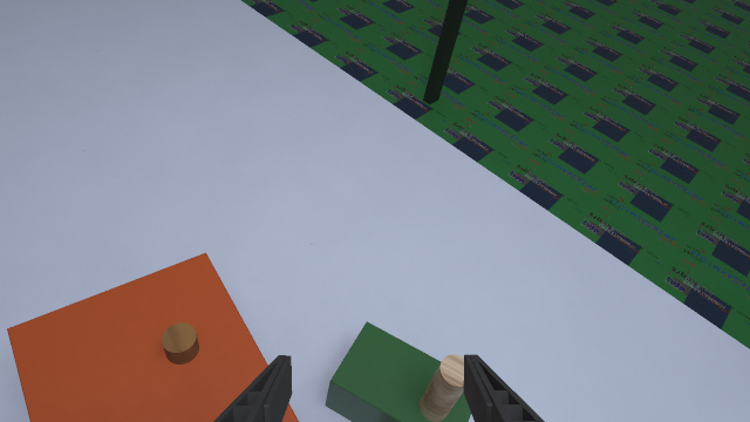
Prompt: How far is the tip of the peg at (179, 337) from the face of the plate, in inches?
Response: 0.5

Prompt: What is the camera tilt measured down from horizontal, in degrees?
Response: 47

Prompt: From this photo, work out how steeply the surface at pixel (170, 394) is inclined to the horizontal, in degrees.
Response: 0

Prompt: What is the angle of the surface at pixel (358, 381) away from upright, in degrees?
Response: 90

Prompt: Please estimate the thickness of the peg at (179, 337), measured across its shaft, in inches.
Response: 0.6

